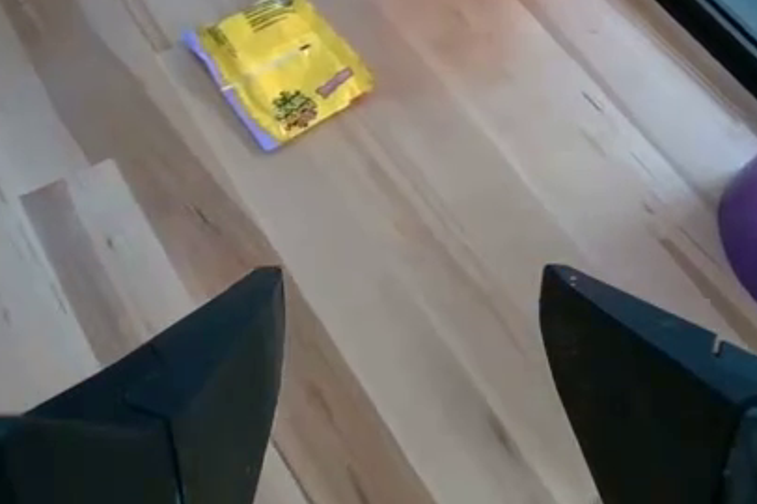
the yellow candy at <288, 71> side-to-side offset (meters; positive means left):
0.052
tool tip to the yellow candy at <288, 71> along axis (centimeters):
22.9
